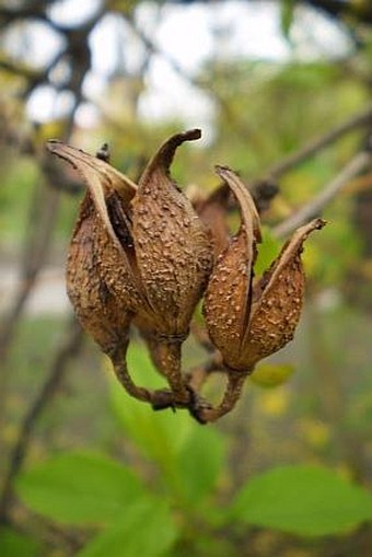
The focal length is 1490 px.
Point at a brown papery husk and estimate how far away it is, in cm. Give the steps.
Pixel: (170, 242)
Edges: (163, 146), (176, 334)
Apparent size = sqrt((176 - 163)**2 + (334 - 146)**2) = 188 px
Real size ~ 1.5 cm
Distance from the camera = focal length * real size / apparent size = 1490 * 1.5 / 188 = 11.9 cm
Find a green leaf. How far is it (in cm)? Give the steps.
Pixel: (79, 488)
Edges: (16, 487), (143, 490)
Apparent size = sqrt((143 - 16)**2 + (490 - 487)**2) = 127 px
Real size ~ 1.7 cm
Distance from the camera = focal length * real size / apparent size = 1490 * 1.7 / 127 = 19.9 cm
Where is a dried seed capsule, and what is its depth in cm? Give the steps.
Pixel: (257, 303)
Edges: (242, 183), (246, 371)
Apparent size = sqrt((246 - 242)**2 + (371 - 183)**2) = 188 px
Real size ~ 1.5 cm
Distance from the camera = focal length * real size / apparent size = 1490 * 1.5 / 188 = 11.9 cm
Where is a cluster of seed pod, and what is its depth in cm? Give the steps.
Pixel: (174, 274)
Edges: (49, 142), (257, 361)
Apparent size = sqrt((257 - 49)**2 + (361 - 142)**2) = 302 px
Real size ~ 2.4 cm
Distance from the camera = focal length * real size / apparent size = 1490 * 2.4 / 302 = 11.8 cm
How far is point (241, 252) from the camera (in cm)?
11.6
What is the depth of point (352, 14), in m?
0.221
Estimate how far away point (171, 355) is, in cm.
12.3
